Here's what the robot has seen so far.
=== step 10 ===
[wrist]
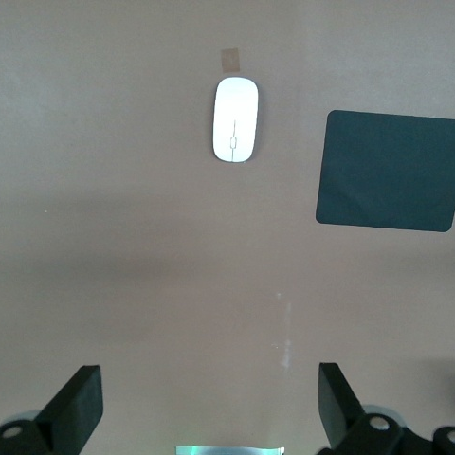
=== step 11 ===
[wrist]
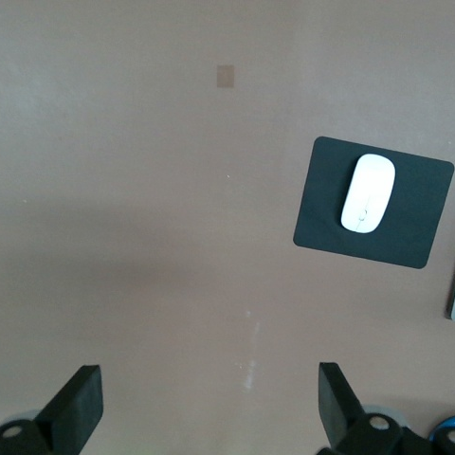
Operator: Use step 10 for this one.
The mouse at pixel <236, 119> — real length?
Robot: The estimated length of the mouse at pixel <236, 119> is 114 mm.
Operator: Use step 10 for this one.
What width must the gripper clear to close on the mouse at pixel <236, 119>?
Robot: Side to side, the width of the mouse at pixel <236, 119> is about 60 mm.
